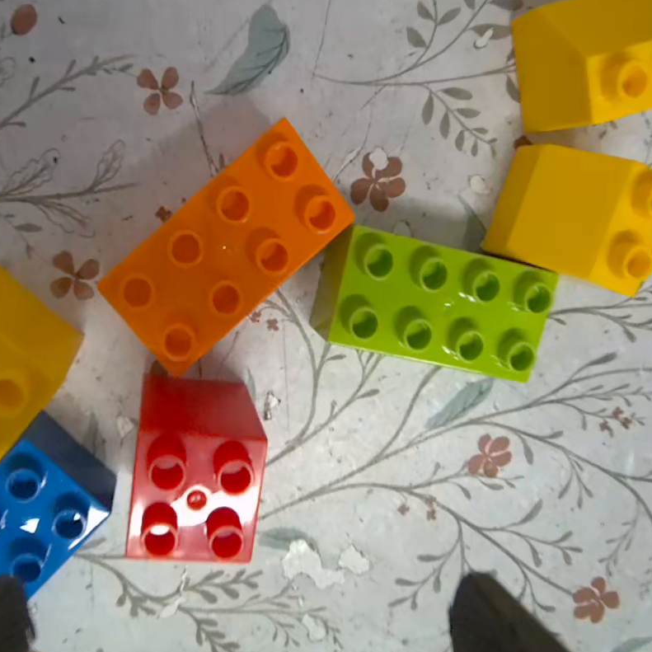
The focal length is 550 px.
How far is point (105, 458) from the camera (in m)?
0.16
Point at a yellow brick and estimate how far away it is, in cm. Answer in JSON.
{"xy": [613, 59], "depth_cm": 13.6}
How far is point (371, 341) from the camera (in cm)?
14.7
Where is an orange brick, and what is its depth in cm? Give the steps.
Location: (272, 210)
Endpoints: (135, 332), (320, 168)
Size in pixels = √((320 − 135)² + (332 − 168)²) = 247 px
Actual size ≈ 6.0 cm
Distance = focal length × actual size ÷ size in pixels = 550 × 6.0 ÷ 247 = 13.4 cm
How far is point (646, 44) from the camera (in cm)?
13.6
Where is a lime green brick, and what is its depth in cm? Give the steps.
Location: (415, 300)
Endpoints: (420, 361), (445, 248)
Size in pixels = √((445 − 420)² + (361 − 248)²) = 116 px
Actual size ≈ 3.0 cm
Distance = focal length × actual size ÷ size in pixels = 550 × 3.0 ÷ 116 = 14.2 cm
